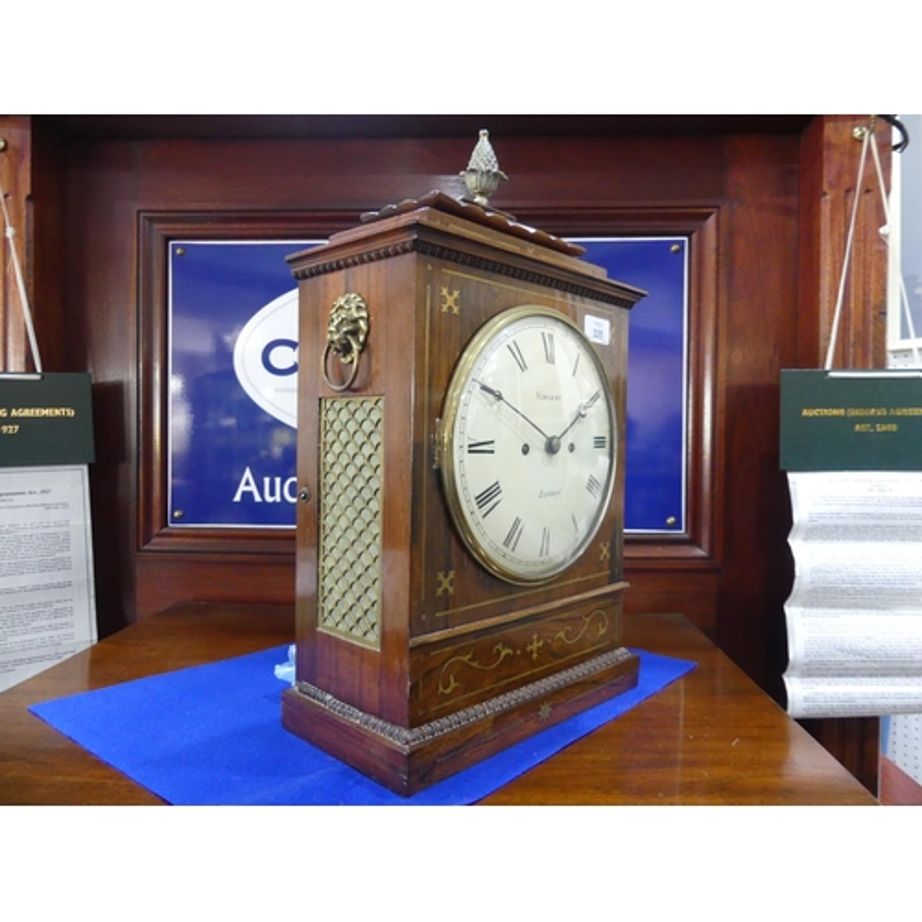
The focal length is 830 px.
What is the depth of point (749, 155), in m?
0.97
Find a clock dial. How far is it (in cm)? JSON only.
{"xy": [528, 443], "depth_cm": 64.0}
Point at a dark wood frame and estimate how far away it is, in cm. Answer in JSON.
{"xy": [327, 225], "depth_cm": 98.4}
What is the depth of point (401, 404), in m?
0.57
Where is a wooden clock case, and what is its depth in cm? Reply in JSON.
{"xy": [393, 530], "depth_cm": 57.0}
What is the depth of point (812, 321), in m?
0.93
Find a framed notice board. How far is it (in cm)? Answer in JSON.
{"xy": [264, 380], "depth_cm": 99.1}
